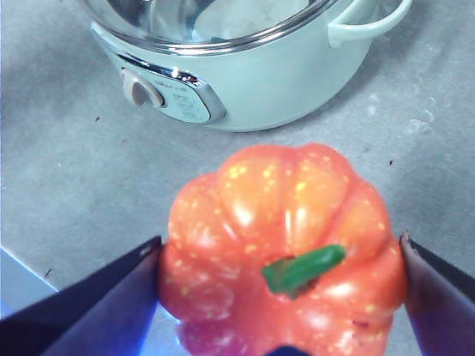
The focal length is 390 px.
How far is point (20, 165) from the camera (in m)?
0.404
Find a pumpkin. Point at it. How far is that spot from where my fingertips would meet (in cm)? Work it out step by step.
Where the fingertips would meet: at (280, 246), depth ≈ 13.4 cm
Pumpkin: at (283, 260), depth ≈ 9.7 cm
Ahead = object depth − fingertip depth = 9.7 − 13.4 = -3.7 cm
Right of the fingertips ≈ 0.1 cm
Down from the fingertips ≈ -0.4 cm
Total distance = √(ahead² + right² + down²) = √((-3.7)² + 0.1² + (-0.4)²) = 3.7 cm
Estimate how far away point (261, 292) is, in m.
0.098
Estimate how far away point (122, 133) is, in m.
0.401
